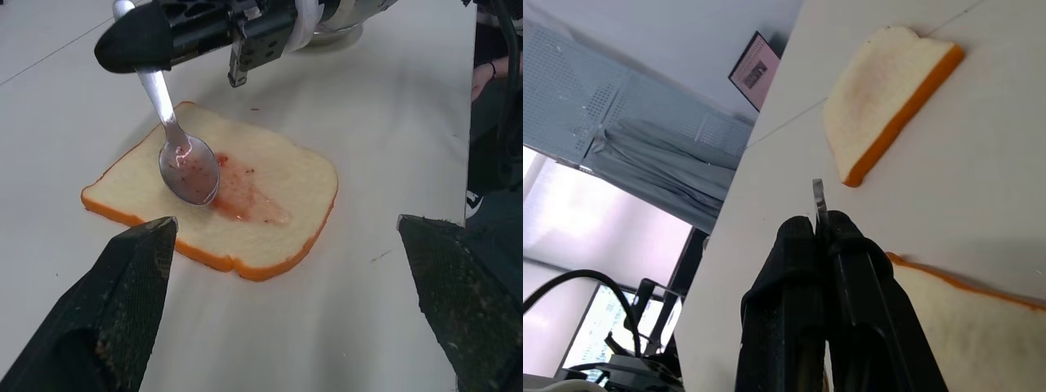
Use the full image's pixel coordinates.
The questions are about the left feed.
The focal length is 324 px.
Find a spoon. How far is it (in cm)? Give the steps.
Pixel: (181, 155)
Edge pixels: (139, 68), (206, 203)
Apparent size = √((206 − 139)² + (203 − 68)²) = 151 px
Real size ≈ 8.3 cm
Depth = focal length × real size ÷ apparent size = 324 × 8.3 ÷ 151 = 17.8 cm
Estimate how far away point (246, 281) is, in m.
0.183
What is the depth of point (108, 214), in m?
0.207
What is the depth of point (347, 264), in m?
0.190
